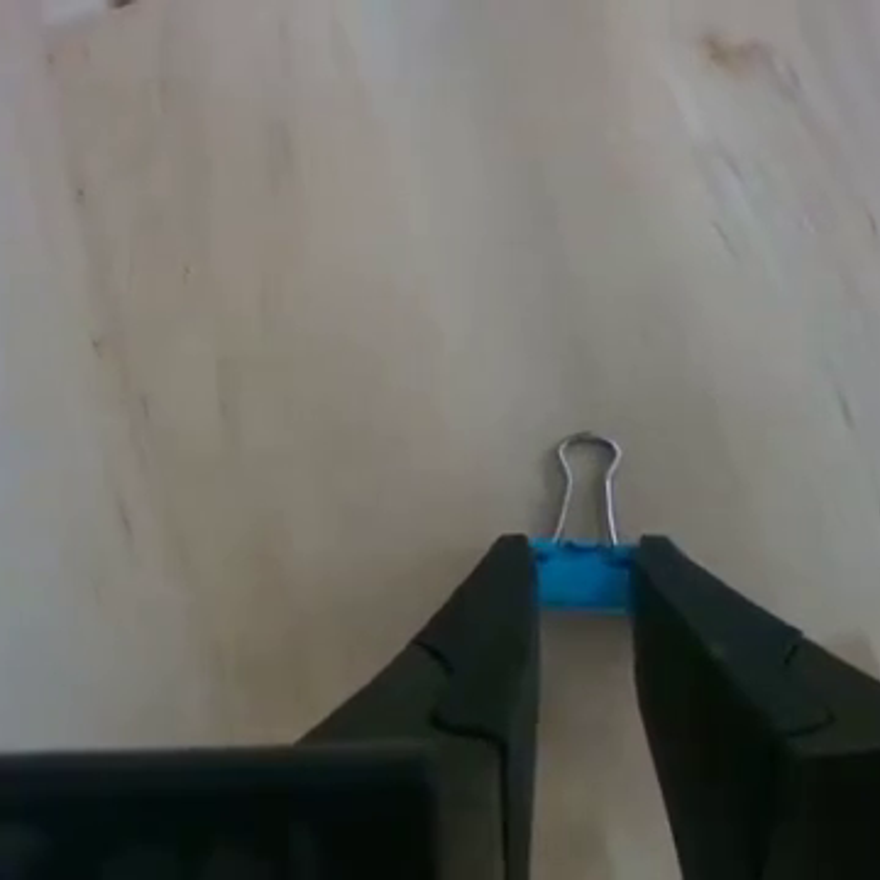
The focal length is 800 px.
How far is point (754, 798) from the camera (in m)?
0.066
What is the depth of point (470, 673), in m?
0.067
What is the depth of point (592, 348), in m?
0.112
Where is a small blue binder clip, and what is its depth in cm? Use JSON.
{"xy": [585, 565], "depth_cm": 10.1}
